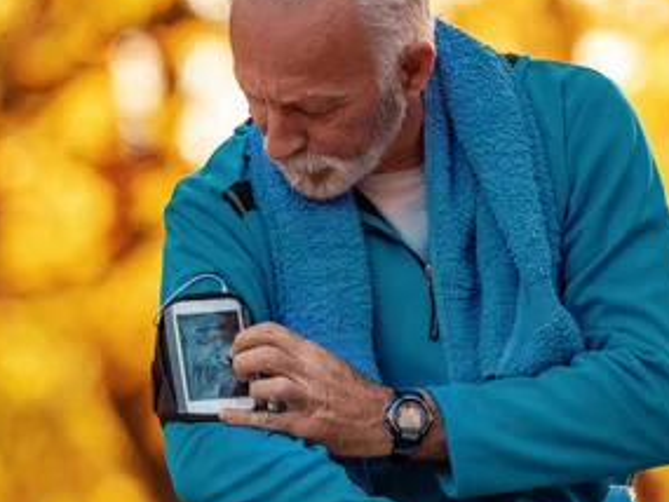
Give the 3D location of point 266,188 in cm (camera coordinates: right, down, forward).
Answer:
(-8, -8, 609)

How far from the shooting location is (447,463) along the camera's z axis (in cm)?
579

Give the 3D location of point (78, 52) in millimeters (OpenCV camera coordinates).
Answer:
(-824, -638, 16199)

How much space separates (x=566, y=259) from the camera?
6.09 m

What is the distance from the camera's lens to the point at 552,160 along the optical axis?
6187 mm

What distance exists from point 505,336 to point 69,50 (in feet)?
33.8

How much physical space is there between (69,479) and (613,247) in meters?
10.2

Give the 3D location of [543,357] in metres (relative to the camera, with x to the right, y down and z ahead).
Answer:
(0.24, 0.12, 5.88)

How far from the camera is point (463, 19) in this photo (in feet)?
48.5

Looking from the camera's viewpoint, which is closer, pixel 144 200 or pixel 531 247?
pixel 531 247

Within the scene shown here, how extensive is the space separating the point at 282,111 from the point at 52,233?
10.3 metres

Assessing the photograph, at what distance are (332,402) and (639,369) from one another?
38 centimetres

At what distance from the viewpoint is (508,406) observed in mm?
5705

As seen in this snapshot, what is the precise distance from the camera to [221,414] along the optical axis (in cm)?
565

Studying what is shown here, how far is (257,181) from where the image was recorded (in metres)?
6.13

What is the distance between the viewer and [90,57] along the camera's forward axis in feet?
53.1

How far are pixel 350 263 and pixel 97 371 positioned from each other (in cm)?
1011

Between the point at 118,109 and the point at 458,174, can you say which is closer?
the point at 458,174

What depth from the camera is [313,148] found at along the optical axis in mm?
5958

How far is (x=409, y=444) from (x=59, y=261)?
1047cm

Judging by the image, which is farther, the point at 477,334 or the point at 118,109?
the point at 118,109
